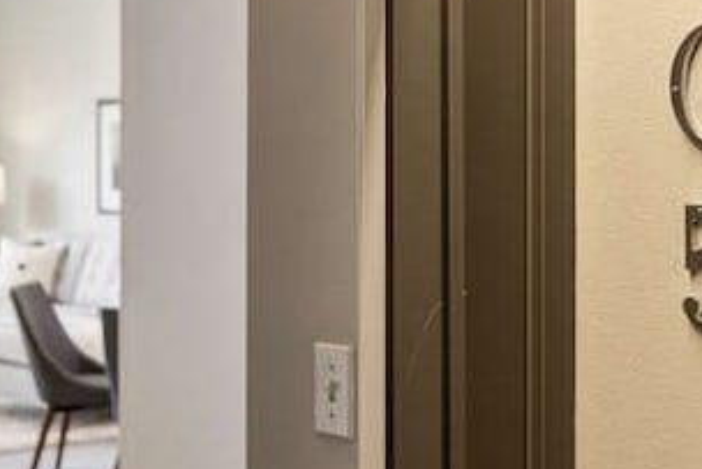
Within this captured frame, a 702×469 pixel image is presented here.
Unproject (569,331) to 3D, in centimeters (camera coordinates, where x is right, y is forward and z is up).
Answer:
(21, 146, -9)

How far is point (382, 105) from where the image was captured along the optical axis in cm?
150

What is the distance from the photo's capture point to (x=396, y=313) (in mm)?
1467

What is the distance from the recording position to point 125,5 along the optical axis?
4169mm

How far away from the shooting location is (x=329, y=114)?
5.62 ft

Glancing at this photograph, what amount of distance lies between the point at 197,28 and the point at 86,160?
604 cm

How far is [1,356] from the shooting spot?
7.84m

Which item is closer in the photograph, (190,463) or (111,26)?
(190,463)

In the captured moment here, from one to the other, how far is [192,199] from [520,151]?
2.62 metres

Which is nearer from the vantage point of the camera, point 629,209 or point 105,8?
point 629,209

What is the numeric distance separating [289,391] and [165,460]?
240cm

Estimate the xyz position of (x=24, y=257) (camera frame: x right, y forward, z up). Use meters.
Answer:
(-2.11, 9.44, -0.15)

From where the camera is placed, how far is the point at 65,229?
396 inches

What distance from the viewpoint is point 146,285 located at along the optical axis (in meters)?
4.12

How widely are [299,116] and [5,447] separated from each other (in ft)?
18.6

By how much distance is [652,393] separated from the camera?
1454mm

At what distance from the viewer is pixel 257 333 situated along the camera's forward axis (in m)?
1.83

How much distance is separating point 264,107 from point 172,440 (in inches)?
94.3

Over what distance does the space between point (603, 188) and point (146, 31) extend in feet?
9.15

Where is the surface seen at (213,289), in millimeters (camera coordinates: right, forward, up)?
(-365, 3915, -147)

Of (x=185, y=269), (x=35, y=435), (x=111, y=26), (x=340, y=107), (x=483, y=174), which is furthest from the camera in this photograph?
(x=111, y=26)

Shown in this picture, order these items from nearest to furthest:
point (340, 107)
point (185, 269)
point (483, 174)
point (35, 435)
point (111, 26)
point (483, 174) < point (340, 107) < point (185, 269) < point (35, 435) < point (111, 26)

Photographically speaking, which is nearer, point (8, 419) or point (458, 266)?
point (458, 266)
